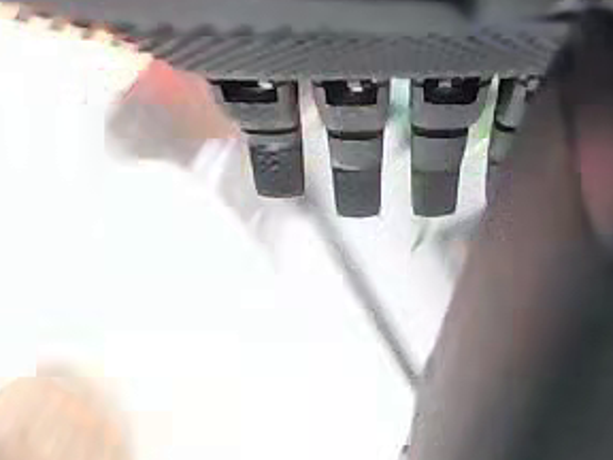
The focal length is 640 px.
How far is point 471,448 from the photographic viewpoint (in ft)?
0.250

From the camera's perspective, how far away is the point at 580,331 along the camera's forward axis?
58 millimetres

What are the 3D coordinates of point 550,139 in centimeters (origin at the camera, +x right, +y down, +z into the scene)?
(2.4, -0.9, 6.0)

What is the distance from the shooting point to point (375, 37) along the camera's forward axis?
0.068 m

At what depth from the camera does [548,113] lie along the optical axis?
0.061m

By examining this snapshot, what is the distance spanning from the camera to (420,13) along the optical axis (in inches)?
2.47

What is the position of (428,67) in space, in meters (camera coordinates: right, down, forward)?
(0.014, -0.019, 0.074)

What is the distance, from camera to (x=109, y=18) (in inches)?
2.86

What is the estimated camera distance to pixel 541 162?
2.39 inches

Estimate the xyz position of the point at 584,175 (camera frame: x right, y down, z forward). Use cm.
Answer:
(2.5, -0.5, 5.4)

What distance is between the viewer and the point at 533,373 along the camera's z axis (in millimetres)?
64

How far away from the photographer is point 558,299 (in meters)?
0.059
